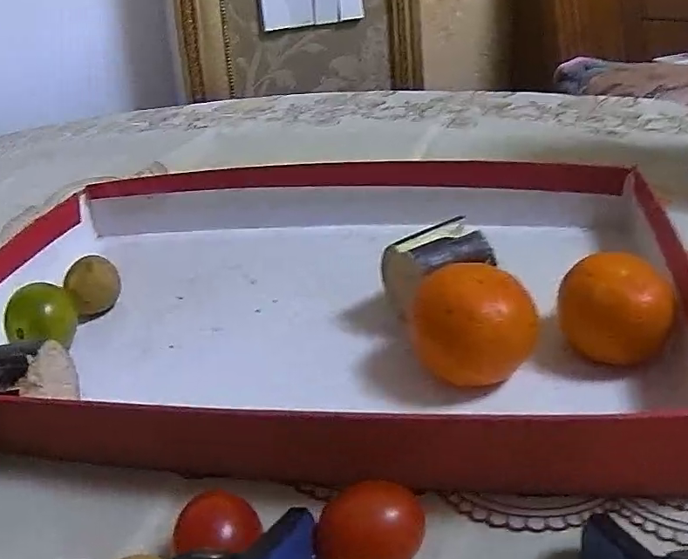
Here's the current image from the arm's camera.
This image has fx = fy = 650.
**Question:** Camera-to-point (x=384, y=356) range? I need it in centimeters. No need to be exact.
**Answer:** 24

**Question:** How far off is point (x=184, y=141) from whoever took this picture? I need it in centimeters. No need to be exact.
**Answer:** 58

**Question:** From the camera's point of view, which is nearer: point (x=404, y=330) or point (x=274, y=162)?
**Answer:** point (x=404, y=330)

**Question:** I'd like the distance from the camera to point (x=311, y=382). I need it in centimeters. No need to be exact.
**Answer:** 23

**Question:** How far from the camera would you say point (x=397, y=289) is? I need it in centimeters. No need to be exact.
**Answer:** 25

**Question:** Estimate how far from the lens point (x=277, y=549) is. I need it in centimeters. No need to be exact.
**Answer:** 11

